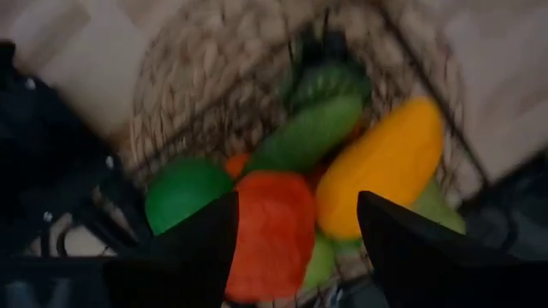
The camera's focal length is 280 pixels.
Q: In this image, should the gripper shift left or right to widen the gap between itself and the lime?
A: Right.
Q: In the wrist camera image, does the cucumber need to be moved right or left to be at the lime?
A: Left.
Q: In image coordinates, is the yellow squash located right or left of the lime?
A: Right.
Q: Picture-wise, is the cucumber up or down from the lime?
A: Up.
